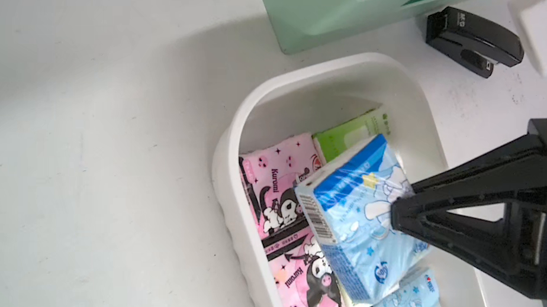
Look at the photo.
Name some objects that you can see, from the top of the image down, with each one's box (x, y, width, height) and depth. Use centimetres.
- black stapler: [426, 7, 98, 71], 39.5 cm
- green tissue pack: [313, 106, 78, 57], 28.1 cm

